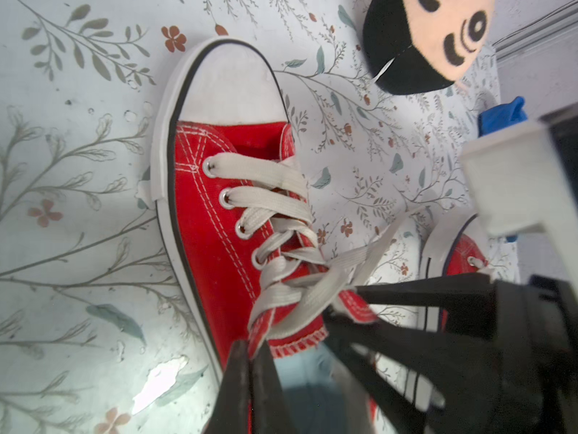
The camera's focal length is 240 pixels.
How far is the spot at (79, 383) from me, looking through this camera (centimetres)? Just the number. 9.9
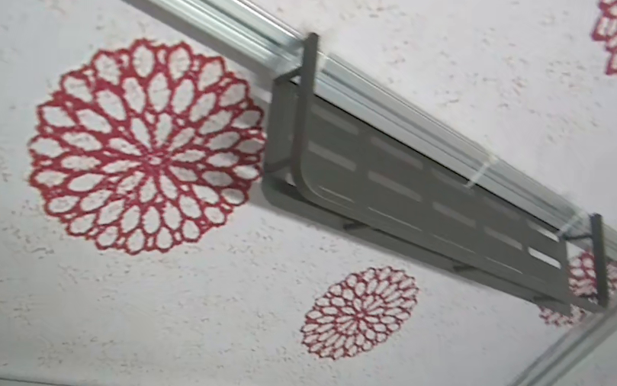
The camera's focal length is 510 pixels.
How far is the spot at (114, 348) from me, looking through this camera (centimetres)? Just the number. 54.1
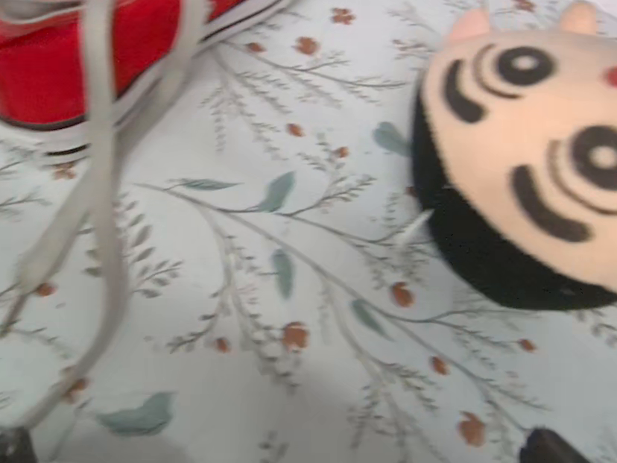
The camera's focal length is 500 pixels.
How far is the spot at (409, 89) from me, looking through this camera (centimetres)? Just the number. 30.2
